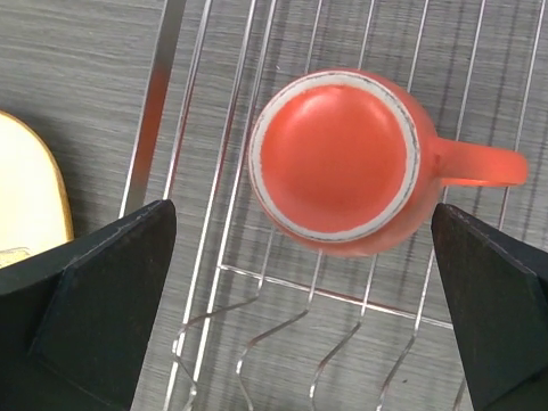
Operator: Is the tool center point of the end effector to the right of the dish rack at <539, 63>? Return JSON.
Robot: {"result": false}
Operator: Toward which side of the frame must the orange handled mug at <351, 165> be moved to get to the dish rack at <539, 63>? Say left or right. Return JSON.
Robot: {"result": "right"}
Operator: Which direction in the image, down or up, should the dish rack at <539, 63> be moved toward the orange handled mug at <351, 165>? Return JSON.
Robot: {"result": "down"}
